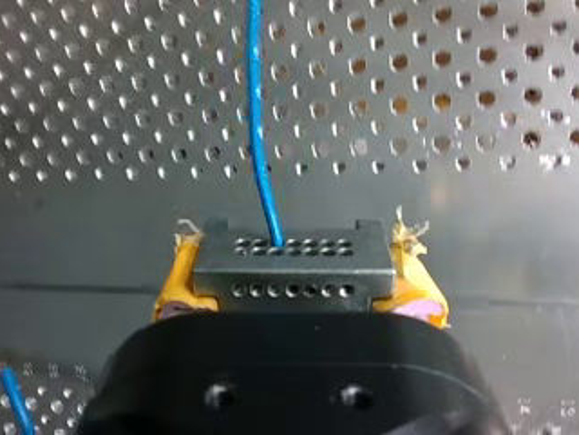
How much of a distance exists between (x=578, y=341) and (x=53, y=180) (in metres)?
0.303

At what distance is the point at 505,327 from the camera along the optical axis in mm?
272

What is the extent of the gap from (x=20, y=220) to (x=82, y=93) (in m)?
0.092

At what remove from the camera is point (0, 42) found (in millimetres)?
325

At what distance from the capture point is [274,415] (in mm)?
69

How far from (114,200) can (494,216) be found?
21.2 centimetres

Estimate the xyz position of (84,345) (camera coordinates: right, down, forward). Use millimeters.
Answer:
(-130, 81, 344)

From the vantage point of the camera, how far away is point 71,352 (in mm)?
348

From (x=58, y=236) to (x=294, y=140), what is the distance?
16.2cm

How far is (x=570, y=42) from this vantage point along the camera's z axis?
0.245m

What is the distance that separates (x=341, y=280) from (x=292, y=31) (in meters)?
0.197

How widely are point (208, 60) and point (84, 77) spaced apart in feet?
0.255

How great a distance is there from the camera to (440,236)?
27.4cm

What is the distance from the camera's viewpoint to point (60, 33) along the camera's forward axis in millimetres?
313

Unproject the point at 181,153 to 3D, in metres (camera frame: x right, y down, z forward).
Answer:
(-0.061, -0.037, 0.310)

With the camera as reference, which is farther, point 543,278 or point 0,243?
point 0,243

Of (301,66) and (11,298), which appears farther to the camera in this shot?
(11,298)

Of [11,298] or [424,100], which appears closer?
[424,100]

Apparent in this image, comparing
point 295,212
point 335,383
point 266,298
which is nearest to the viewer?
point 335,383

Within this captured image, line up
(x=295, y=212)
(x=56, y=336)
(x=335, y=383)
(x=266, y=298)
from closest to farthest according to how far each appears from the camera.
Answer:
(x=335, y=383), (x=266, y=298), (x=295, y=212), (x=56, y=336)

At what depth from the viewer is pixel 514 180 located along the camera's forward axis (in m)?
0.260

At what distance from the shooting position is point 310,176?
0.288 meters

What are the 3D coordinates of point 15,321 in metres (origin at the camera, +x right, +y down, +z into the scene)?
(-0.179, 0.068, 0.356)
